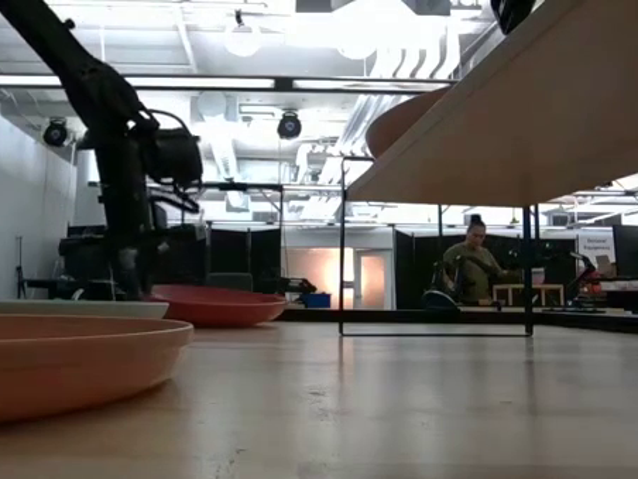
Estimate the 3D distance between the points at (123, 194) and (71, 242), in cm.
9.4
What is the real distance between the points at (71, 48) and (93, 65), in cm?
2.9
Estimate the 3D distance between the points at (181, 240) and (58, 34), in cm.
27.3
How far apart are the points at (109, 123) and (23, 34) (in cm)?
13.3
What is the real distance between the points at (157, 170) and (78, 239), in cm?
13.3
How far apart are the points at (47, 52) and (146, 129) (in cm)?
13.4
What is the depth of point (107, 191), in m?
0.562
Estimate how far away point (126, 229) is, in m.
0.565
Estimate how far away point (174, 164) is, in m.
0.597
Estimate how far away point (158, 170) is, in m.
0.603
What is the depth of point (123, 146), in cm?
55.4
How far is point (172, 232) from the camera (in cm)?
55.5
